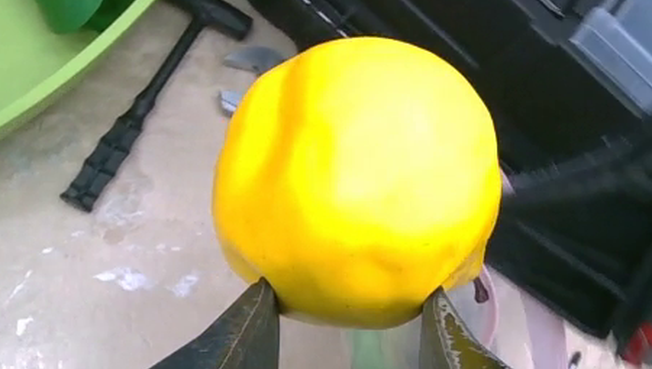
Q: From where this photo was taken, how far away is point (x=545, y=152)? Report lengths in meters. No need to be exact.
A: 0.43
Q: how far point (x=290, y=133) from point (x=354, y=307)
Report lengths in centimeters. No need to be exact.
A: 4
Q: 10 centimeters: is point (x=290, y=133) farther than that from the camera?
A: Yes.
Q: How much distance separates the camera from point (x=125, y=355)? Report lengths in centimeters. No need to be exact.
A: 45
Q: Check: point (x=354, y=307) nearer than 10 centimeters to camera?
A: No.
